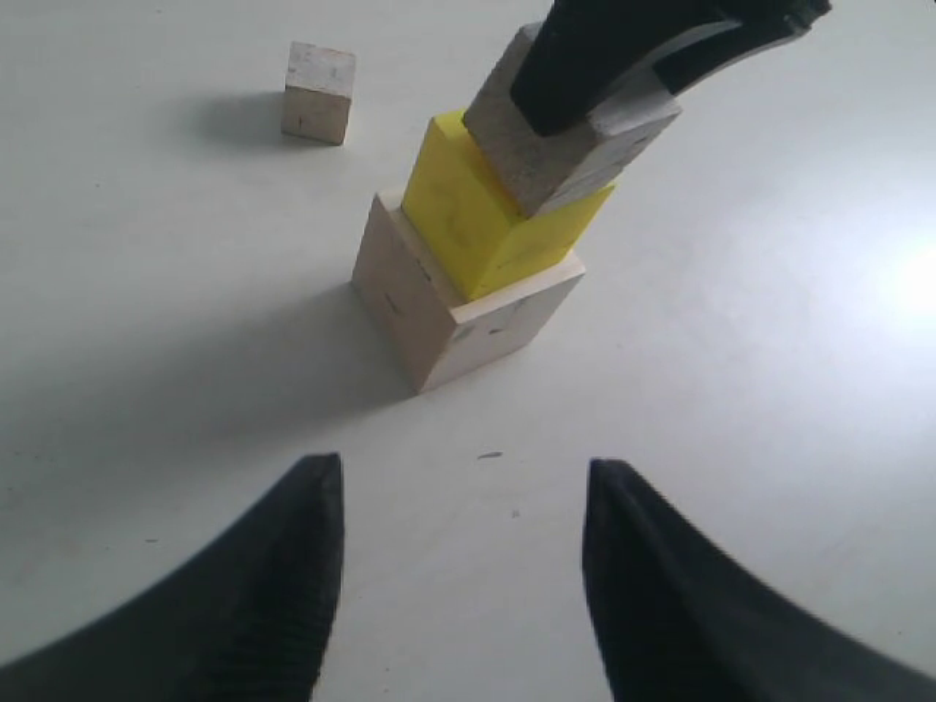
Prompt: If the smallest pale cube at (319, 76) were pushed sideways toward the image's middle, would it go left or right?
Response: right

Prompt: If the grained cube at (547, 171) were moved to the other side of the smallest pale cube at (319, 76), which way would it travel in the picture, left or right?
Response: left

